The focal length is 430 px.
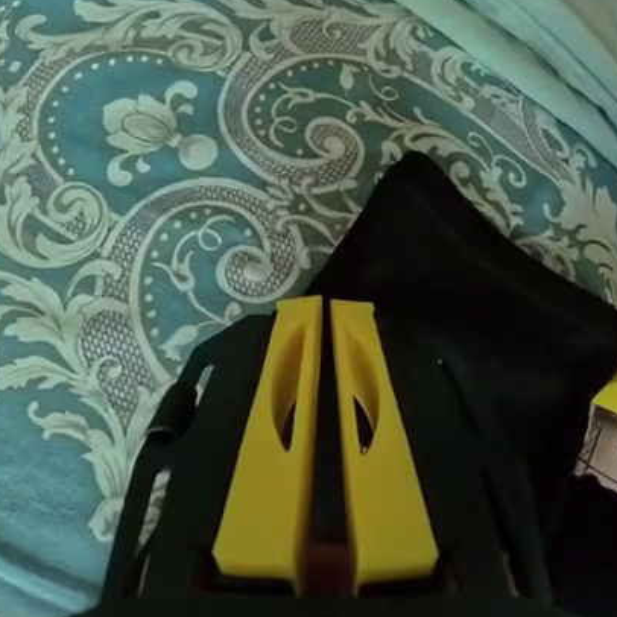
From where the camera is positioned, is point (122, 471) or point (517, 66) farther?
point (517, 66)

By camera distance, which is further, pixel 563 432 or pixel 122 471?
pixel 563 432

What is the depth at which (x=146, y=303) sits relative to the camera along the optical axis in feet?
0.616

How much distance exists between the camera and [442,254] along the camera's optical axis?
21.7 centimetres

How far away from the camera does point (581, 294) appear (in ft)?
0.748

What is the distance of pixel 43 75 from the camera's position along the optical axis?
17.9 centimetres

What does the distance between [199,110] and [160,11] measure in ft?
0.233

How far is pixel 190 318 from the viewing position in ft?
0.631

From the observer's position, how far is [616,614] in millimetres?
199

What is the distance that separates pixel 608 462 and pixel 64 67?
1447 millimetres

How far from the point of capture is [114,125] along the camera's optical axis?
0.188 m

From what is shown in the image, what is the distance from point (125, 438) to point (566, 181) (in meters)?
0.310

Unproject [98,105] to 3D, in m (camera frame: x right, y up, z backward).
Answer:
(-0.106, 0.102, -0.186)

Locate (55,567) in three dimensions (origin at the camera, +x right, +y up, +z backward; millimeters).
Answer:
(-126, -125, -164)

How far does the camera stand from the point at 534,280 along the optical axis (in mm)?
226

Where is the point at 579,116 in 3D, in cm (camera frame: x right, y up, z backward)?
(19.4, 14.1, -25.3)

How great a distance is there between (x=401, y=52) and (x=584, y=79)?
0.136m

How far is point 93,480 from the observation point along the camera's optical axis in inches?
6.86

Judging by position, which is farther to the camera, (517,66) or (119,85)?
(517,66)

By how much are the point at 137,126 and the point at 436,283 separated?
172 millimetres

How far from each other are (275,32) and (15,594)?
33.1 cm
